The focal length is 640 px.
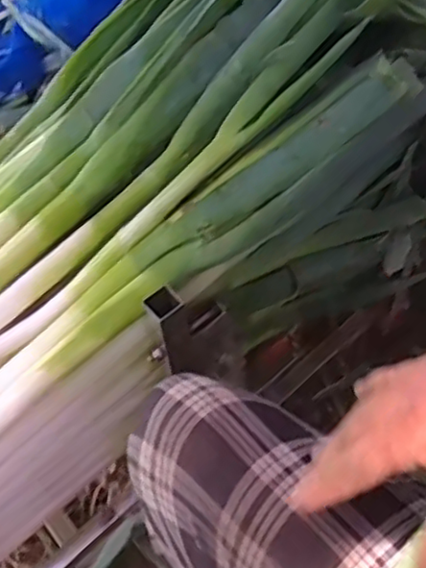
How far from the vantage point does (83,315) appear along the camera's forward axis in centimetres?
52.9

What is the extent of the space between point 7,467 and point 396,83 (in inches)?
18.57

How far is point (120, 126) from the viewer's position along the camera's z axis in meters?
0.55

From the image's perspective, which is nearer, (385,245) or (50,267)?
(50,267)

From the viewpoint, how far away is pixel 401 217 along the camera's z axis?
0.66m

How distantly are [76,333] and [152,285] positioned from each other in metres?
0.07

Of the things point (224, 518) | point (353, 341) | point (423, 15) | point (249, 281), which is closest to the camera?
point (224, 518)

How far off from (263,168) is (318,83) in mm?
102

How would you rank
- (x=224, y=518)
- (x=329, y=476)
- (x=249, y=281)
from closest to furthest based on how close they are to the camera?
(x=329, y=476) → (x=224, y=518) → (x=249, y=281)

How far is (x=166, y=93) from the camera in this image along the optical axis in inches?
21.60

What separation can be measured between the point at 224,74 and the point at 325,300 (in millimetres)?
278

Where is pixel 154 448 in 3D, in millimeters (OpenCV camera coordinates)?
(-35, 101, 413)

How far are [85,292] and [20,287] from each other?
61 mm

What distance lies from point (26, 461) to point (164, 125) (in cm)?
32.3

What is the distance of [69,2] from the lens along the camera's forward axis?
4.118ft

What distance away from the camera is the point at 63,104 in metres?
0.61

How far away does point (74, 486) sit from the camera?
0.68 metres

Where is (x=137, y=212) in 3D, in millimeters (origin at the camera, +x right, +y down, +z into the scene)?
(-64, -62, 565)

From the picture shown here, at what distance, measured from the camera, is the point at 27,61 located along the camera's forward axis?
1245mm

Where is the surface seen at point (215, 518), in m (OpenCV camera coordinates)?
(0.003, 0.137, 0.393)

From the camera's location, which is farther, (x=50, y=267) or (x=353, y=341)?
(x=353, y=341)

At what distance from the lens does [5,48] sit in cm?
125.9
